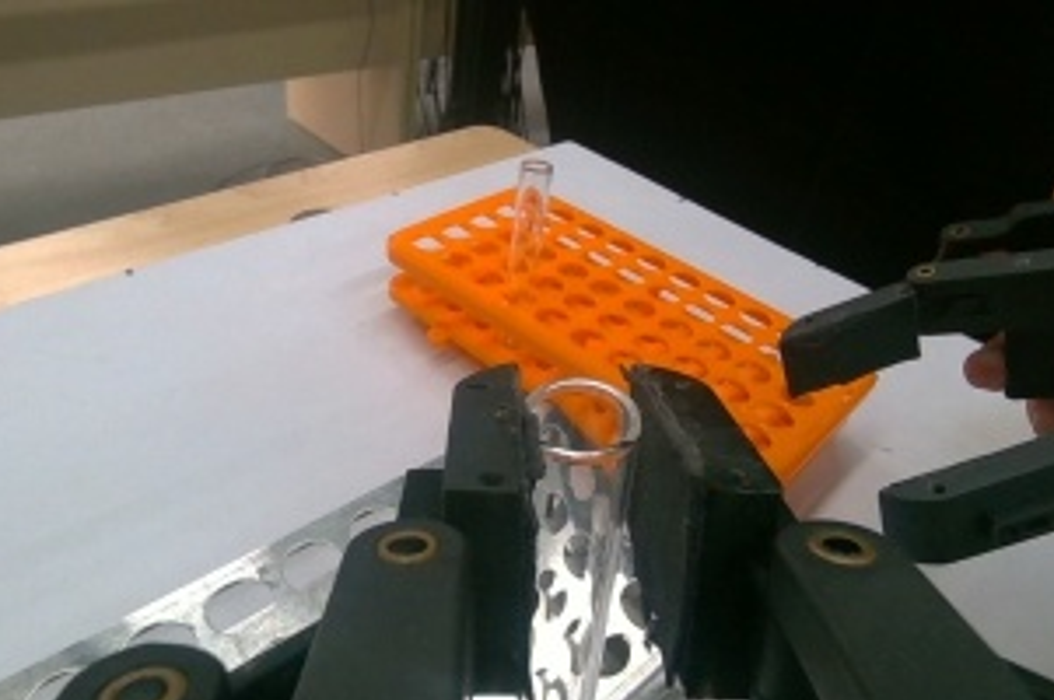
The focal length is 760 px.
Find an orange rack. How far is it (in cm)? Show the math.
Position in the image: (614, 306)
Edge pixels: (407, 228), (830, 431)
Size in pixels = √((830 - 407)² + (431 - 228)²) = 469 px
Physical size ≈ 24.4 cm
Distance from the camera = focal length · physical size / size in pixels = 760 · 24.4 / 469 = 39.5 cm
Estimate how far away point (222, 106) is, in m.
2.309
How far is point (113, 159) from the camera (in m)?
1.969
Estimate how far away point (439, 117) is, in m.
1.780
